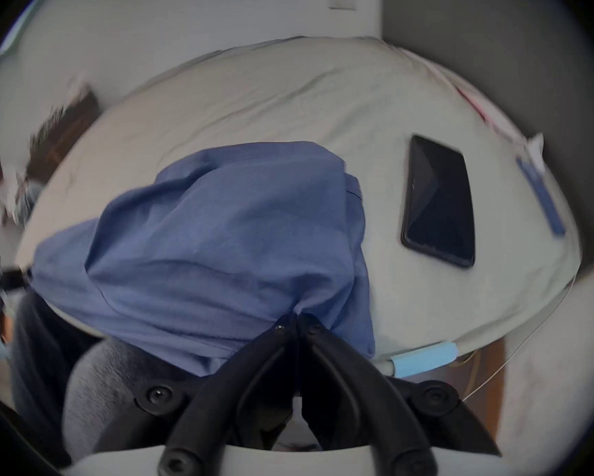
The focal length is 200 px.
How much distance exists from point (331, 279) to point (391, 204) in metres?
0.097

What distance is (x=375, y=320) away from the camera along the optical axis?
126 mm

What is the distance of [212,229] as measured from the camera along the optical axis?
13.9 centimetres

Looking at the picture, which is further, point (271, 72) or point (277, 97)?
point (271, 72)

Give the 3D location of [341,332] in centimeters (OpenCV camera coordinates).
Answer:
(2.9, 6.3, 11.9)

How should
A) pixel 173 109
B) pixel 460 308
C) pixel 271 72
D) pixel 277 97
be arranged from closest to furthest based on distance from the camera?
1. pixel 460 308
2. pixel 277 97
3. pixel 173 109
4. pixel 271 72

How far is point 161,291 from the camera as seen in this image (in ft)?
0.449

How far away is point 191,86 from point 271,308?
62.5 centimetres

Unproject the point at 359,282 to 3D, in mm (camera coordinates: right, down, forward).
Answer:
(45, 32, 133)

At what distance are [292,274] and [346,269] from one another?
1.39 inches

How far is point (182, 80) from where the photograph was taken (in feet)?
1.564

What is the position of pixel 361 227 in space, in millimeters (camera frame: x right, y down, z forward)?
(53, -9, 156)

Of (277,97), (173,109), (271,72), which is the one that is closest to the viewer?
(277,97)

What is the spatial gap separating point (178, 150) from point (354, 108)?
0.262m

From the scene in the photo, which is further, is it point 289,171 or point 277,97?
point 277,97

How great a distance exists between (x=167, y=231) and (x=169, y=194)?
54 mm

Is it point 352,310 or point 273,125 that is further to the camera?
point 273,125

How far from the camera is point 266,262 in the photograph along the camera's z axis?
13.1 centimetres

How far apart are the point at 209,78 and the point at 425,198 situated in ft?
2.049

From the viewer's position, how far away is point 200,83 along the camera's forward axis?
39.5 cm

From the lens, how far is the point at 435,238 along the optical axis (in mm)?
142

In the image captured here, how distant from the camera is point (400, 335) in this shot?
0.119 metres

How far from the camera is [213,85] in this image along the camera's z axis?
0.357 meters
